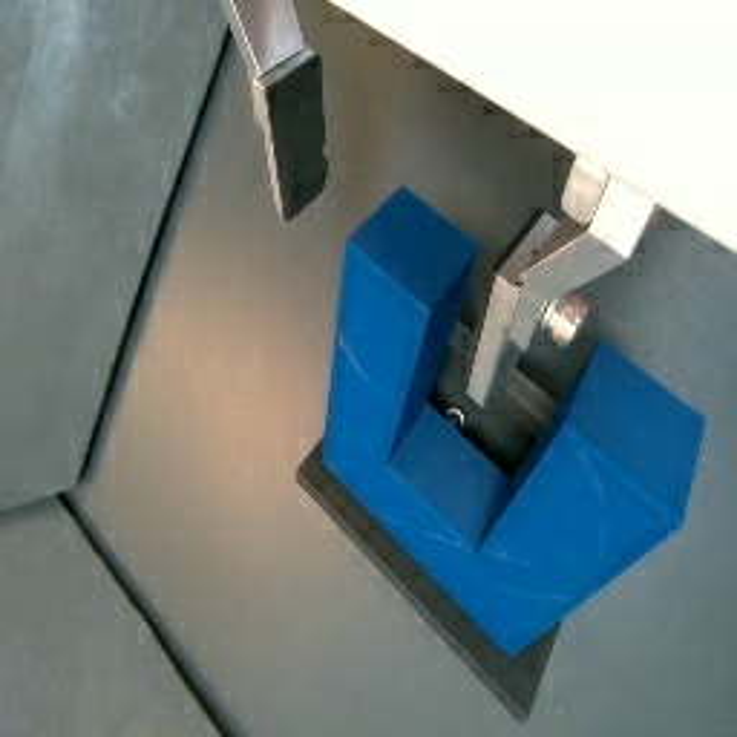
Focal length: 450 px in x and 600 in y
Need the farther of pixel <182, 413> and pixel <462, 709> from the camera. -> pixel <182, 413>
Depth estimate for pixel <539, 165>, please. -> 197 mm
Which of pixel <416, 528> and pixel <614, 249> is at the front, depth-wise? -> pixel <614, 249>
